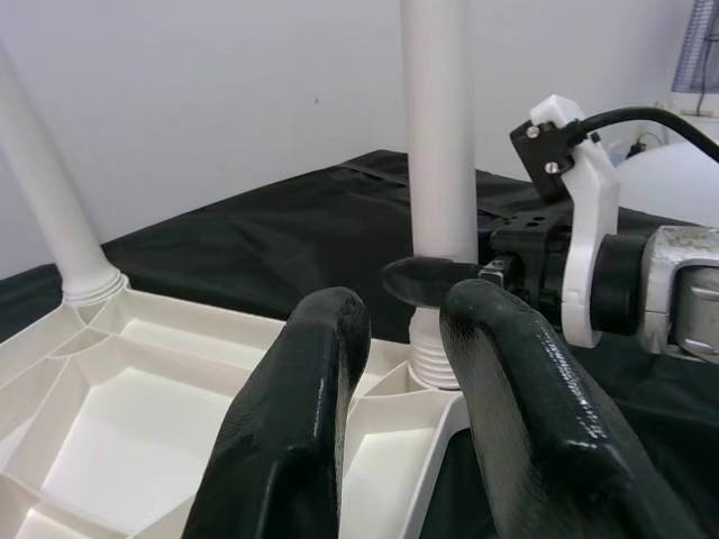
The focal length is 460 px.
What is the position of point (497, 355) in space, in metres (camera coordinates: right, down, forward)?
(0.020, 0.013, 0.069)

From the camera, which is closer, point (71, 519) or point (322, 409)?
point (322, 409)

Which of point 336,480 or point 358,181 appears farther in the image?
point 358,181

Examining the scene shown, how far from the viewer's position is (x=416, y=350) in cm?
29.9

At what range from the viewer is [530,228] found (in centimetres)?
23.4

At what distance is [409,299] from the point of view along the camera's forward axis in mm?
263

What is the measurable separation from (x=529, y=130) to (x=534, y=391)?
0.194 m

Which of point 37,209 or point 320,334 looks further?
point 37,209

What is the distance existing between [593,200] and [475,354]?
16.7 centimetres

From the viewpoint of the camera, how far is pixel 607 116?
213mm

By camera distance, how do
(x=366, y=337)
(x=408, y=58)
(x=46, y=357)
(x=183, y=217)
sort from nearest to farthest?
(x=366, y=337)
(x=408, y=58)
(x=46, y=357)
(x=183, y=217)

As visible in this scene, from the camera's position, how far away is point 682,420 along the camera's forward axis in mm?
316

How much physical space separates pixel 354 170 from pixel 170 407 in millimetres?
531

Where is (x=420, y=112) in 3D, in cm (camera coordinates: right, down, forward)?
(3.1, -8.4, 24.7)

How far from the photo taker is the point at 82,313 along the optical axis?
1.383 ft

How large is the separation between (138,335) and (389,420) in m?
0.260

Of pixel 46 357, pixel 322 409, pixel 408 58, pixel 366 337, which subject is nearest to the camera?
pixel 322 409

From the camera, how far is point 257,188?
0.700 m

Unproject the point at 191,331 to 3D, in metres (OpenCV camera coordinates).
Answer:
(-0.155, 0.057, 0.413)

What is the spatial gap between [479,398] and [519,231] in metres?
0.172

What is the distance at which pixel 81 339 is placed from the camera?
37.7 cm

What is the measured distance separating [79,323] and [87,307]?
1.8 centimetres

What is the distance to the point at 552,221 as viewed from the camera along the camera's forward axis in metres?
0.233
